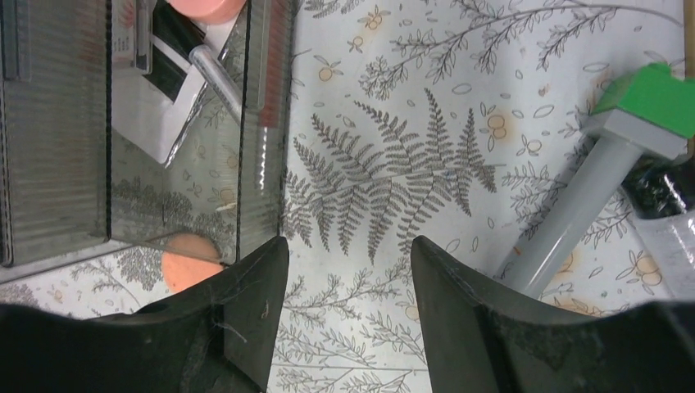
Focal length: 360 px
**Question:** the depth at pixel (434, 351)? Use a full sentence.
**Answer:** Pixel (434, 351) lies at roughly 10.8 cm from the camera.

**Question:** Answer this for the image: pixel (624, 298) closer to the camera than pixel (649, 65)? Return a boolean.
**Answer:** False

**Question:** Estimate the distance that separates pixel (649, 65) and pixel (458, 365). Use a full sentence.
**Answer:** The distance separating pixel (649, 65) and pixel (458, 365) is roughly 16.6 cm.

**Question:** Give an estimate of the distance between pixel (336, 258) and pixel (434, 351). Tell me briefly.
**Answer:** Straight-line distance, pixel (336, 258) to pixel (434, 351): 13.1 cm.

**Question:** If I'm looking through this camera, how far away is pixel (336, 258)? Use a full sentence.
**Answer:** Pixel (336, 258) sits 23.4 cm from the camera.

